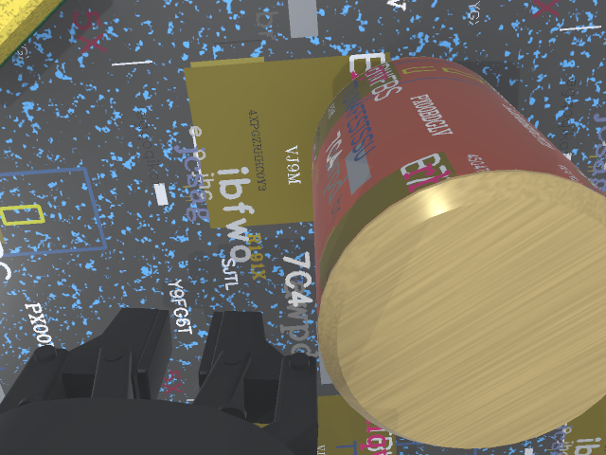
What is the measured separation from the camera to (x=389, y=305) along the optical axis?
0.127 m

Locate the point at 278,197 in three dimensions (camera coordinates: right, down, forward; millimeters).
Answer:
(-9, -12, 237)

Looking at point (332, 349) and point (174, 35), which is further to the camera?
point (174, 35)

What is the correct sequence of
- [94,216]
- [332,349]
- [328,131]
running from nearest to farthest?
[332,349] < [328,131] < [94,216]

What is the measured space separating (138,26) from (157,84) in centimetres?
2.0

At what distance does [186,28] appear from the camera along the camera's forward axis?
0.208 meters

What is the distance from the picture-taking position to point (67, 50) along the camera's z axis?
0.693 ft

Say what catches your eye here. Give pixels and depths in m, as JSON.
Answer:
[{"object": "can", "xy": [466, 263], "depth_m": 0.122}]

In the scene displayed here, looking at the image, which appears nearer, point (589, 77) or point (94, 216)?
point (589, 77)

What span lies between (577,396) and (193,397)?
0.617 ft

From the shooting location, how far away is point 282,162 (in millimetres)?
230

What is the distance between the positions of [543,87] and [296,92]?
3.45 inches

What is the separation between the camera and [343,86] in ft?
0.712

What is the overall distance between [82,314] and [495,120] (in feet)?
0.628

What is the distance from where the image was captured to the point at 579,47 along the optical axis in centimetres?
21.1

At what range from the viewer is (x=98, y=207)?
239 mm

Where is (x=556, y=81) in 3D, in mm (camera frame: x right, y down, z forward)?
(90, -52, 216)

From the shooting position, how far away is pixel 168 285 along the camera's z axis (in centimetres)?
25.6
